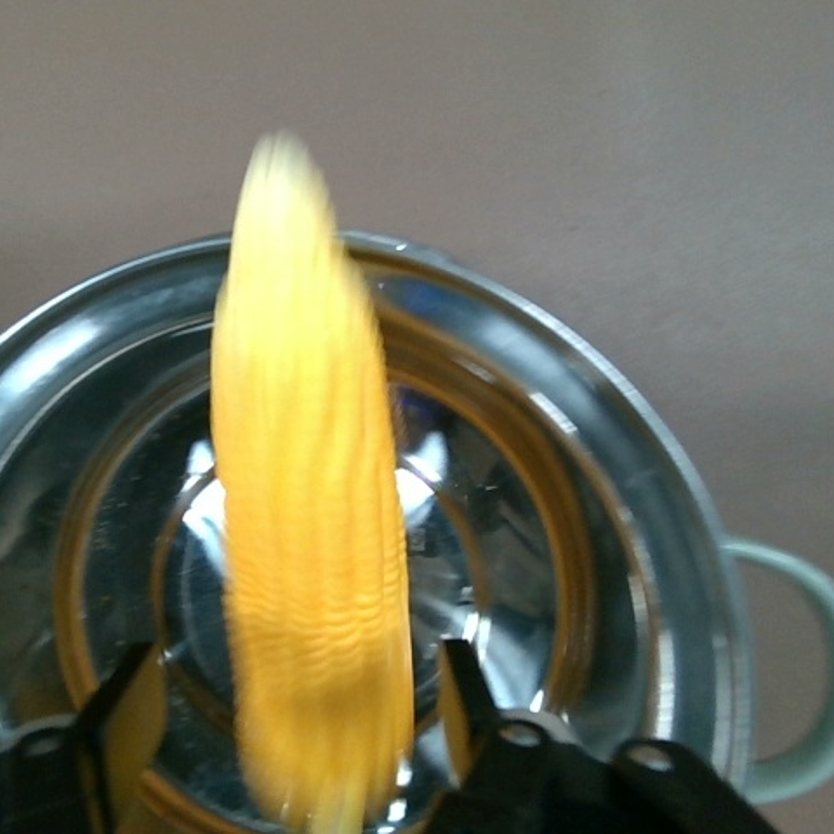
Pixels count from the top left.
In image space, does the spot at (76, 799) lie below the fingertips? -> yep
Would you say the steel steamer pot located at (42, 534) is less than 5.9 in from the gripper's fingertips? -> yep
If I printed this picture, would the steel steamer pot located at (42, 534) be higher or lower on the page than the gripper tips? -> higher
